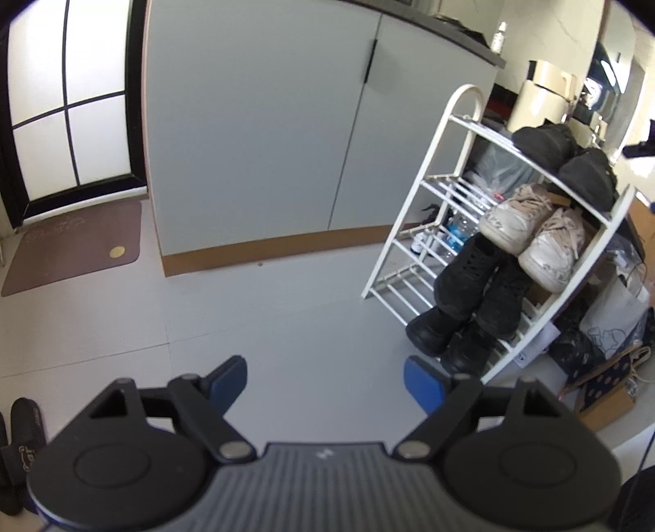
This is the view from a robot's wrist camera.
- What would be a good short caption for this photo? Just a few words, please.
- Shoe rack in an entryway
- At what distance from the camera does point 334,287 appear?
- About 89.8 cm.
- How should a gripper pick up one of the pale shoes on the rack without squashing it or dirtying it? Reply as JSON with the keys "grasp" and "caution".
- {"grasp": "pinch the shoe gently at the heel collar and lift it clear of the rack", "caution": "use light force and keep the pale fabric away from dirty surfaces"}
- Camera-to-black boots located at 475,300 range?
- About 57.5 cm.
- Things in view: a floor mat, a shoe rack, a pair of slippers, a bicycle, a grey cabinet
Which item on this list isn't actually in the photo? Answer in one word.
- Bicycle
